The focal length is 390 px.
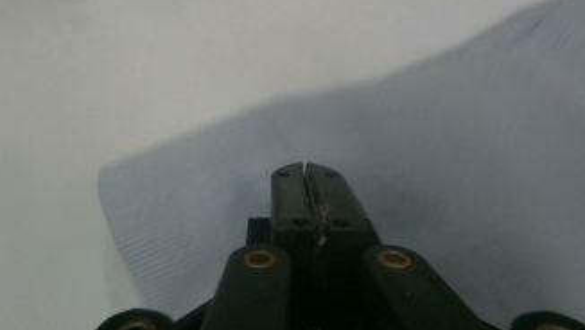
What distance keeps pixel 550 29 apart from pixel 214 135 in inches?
6.32

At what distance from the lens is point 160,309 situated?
12.0 cm

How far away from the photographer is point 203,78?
185 mm

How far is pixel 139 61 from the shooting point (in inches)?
7.44

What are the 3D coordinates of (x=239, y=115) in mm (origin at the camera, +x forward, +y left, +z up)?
(174, 24, 22)

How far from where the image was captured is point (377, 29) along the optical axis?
0.200 m

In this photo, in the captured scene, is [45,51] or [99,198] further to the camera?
[45,51]

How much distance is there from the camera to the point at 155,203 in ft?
0.496

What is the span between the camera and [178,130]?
0.171 m

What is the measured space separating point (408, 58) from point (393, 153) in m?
0.057

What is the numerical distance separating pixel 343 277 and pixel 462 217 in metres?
0.075

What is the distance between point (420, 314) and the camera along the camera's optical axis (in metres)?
0.060

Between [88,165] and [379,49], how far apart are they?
14.5cm

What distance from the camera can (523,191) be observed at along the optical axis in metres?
0.140

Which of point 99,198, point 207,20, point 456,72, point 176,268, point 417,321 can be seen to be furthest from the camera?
point 207,20

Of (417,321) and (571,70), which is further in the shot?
(571,70)

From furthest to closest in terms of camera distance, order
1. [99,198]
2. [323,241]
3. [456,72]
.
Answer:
[456,72], [99,198], [323,241]

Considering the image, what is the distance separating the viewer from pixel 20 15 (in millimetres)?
204

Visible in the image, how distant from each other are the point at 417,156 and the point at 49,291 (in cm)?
15.0

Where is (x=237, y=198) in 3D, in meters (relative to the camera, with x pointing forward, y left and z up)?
(0.150, 0.021, -0.013)

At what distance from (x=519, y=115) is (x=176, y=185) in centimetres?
14.1

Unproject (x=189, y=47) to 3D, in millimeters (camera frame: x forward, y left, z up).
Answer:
(194, 52, 59)

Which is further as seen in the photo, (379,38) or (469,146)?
(379,38)
